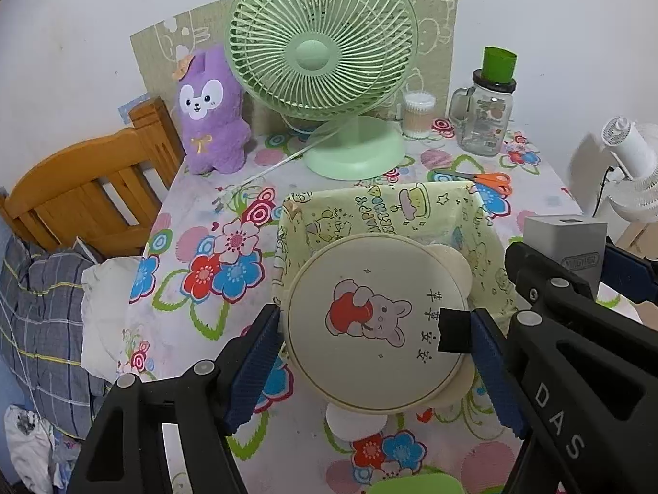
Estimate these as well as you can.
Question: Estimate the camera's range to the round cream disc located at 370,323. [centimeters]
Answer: I'd say 10.8 cm.

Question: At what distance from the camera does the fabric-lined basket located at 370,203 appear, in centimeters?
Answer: It's about 29.6 cm away.

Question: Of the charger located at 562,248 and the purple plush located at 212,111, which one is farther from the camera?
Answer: My answer is the purple plush.

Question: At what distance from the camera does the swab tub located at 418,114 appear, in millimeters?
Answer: I'd say 475 mm.

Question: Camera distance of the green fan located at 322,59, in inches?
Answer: Close to 10.2 in.

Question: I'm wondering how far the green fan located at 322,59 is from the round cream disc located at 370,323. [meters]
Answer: About 0.262 m.

